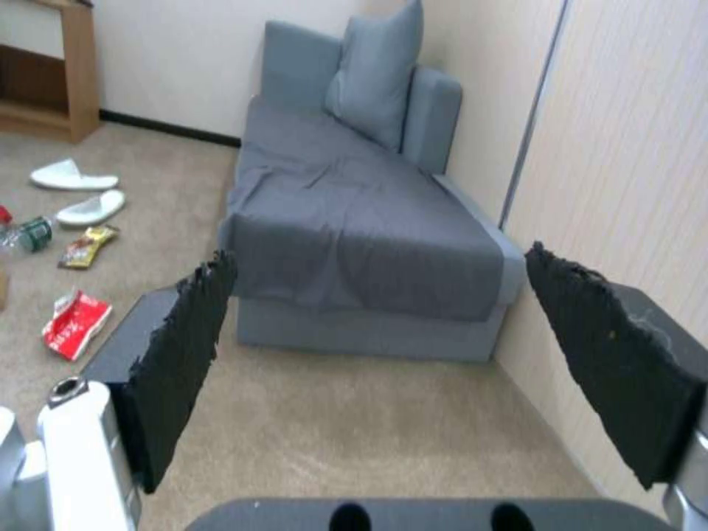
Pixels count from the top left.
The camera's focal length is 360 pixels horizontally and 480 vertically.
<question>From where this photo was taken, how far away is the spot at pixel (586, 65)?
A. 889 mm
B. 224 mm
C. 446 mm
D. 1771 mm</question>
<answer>A. 889 mm</answer>
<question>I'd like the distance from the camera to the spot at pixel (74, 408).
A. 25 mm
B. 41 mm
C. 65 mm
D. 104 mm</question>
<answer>C. 65 mm</answer>
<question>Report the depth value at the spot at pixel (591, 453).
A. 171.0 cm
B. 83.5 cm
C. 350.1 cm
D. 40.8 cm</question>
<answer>B. 83.5 cm</answer>
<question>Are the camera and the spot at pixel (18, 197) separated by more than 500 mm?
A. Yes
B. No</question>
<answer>A. Yes</answer>
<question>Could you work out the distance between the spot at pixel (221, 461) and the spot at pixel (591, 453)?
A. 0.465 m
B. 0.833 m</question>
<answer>B. 0.833 m</answer>
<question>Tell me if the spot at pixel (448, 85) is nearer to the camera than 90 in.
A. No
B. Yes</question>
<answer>B. Yes</answer>
